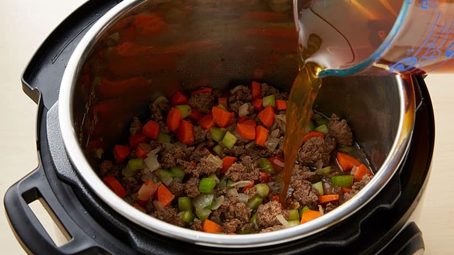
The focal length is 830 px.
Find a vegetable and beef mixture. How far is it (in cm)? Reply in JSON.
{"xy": [232, 163], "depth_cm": 63.7}
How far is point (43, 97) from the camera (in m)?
0.55
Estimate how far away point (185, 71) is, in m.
0.66
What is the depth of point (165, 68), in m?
0.65
